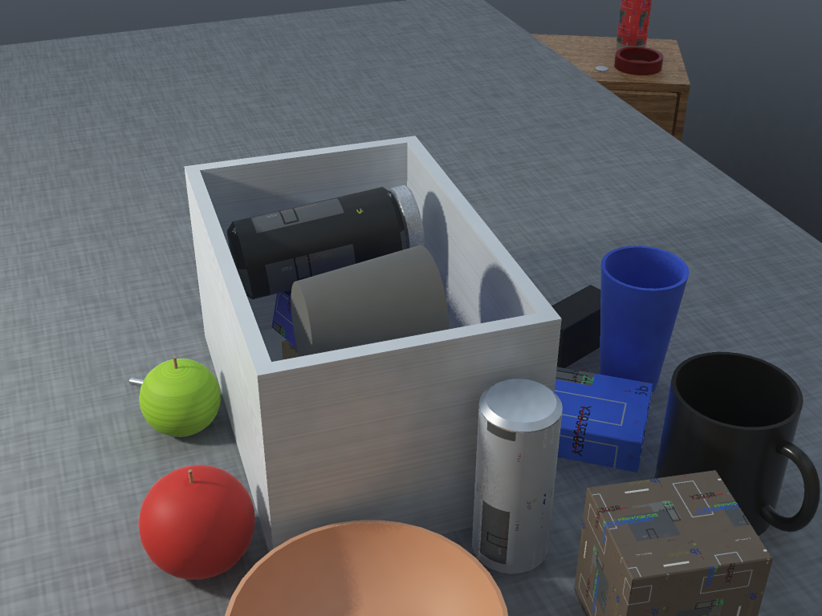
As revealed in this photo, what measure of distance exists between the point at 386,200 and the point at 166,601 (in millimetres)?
340

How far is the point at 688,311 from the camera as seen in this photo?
1014 millimetres

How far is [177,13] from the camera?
4.014 m

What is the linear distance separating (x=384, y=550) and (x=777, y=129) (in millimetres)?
2757

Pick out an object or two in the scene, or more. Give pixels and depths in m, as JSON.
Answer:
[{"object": "mug", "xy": [737, 447], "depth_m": 0.716}, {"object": "cup", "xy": [369, 302], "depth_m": 0.704}]

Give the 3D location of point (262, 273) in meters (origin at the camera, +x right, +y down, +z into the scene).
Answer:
(-0.113, -0.027, 0.823)

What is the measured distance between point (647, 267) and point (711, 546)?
31.5cm

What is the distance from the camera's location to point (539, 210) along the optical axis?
46.50 inches

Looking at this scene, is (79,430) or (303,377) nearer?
(303,377)

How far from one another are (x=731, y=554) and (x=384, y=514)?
23.5 centimetres

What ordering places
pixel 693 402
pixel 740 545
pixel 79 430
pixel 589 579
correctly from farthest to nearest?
1. pixel 79 430
2. pixel 693 402
3. pixel 589 579
4. pixel 740 545

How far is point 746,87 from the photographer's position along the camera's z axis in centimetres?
342.9

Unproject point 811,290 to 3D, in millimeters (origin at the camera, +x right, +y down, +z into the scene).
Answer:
(389, -17, 1046)

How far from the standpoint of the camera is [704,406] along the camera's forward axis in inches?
31.65

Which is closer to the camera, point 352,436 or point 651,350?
point 352,436

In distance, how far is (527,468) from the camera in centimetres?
68.1

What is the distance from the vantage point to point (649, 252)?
889 millimetres

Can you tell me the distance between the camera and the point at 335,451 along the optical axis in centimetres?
69.7
